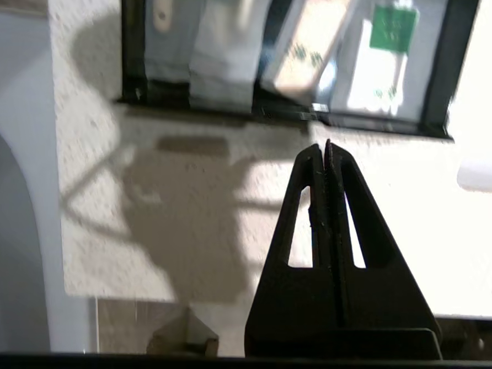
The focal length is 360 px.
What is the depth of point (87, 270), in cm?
29.5
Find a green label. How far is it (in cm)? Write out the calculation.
Location: (392, 20)
Edges: (391, 51), (396, 8)
Size in pixels = √((396 − 391)² + (51 − 8)²) = 43 px
True size ≈ 2.7 cm
Depth = focal length × true size / size in pixels = 360 × 2.7 / 43 = 22.6 cm
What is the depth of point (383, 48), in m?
0.240
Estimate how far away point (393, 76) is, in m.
0.246
